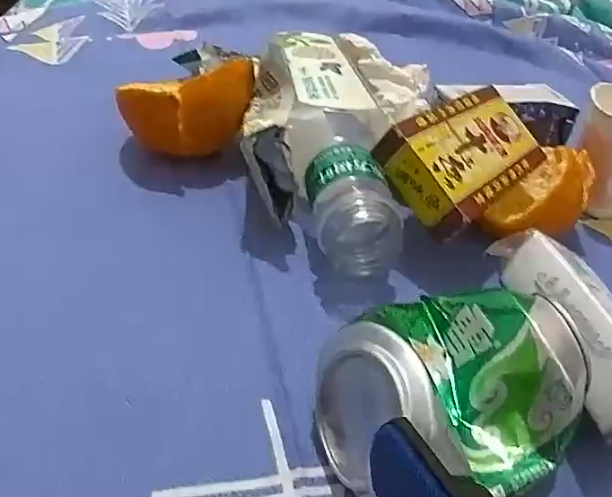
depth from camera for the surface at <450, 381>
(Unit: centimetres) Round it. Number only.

17

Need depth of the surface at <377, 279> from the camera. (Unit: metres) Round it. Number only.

0.28

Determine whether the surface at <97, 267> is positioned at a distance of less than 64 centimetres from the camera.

yes

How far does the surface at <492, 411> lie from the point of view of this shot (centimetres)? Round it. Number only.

17

